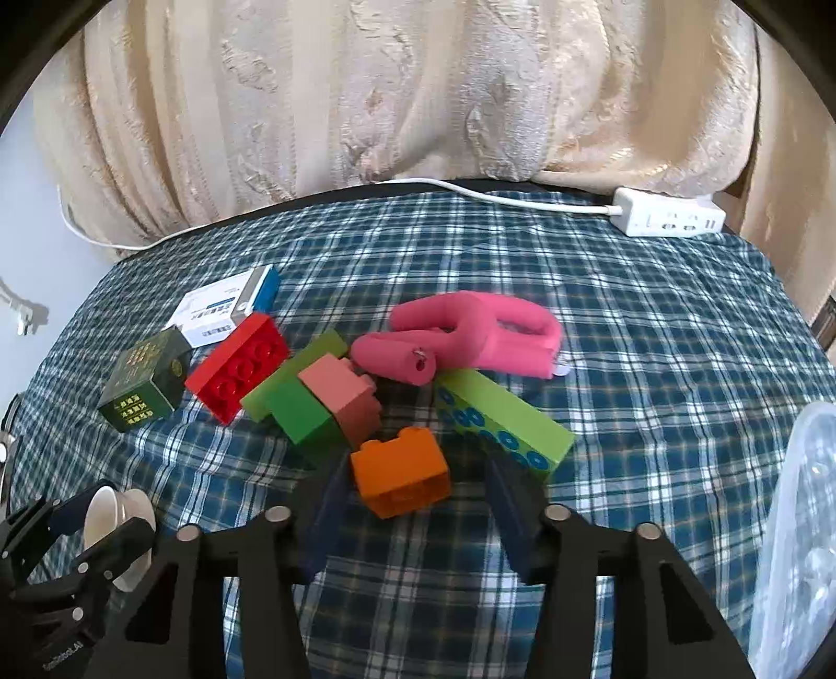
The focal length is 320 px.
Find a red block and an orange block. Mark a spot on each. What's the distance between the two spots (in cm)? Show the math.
Red block: pixel (238, 366), depth ≈ 16.1 cm
Orange block: pixel (400, 470), depth ≈ 10.7 cm
Gap in the image plane ≈ 10.2 cm
Depth gap = 16.1 - 10.7 = 5.4 cm
Distance = √(gap in the image plane² + depth gap²) = √(10.2² + 5.4²) = 11.5 cm
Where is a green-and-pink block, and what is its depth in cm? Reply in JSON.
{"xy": [327, 408], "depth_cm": 12.8}
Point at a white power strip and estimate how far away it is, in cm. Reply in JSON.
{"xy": [669, 212], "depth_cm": 23.1}
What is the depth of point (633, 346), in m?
0.168
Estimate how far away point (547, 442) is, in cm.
10.8
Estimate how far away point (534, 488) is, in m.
0.084
